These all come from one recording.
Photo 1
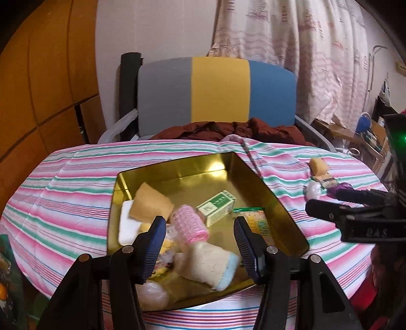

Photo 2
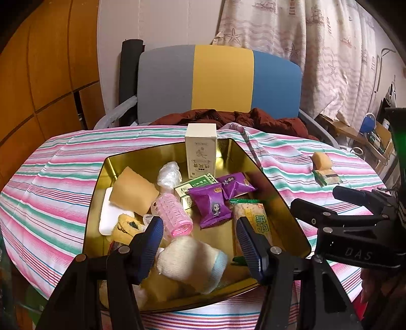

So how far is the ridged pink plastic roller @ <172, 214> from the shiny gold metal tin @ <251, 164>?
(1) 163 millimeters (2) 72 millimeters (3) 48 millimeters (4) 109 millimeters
1

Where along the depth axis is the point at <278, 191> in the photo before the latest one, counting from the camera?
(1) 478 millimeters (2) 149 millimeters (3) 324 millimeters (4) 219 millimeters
3

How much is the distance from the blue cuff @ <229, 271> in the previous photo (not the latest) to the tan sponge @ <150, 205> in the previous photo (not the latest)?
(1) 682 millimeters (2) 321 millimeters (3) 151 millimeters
3

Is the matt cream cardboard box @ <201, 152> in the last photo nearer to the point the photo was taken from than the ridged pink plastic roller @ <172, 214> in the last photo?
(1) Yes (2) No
2

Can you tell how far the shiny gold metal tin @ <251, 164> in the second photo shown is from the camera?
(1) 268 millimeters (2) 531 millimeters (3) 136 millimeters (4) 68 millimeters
1

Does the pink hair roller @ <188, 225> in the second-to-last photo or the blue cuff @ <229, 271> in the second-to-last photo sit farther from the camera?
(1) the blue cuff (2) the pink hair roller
2

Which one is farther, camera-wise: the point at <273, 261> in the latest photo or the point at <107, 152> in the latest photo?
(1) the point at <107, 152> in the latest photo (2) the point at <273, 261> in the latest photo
1

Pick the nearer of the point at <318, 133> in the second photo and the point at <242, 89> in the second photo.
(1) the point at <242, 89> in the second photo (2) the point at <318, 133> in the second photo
2

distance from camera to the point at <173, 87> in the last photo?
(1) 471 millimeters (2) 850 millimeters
2

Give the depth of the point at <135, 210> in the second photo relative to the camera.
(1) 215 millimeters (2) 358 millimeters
1

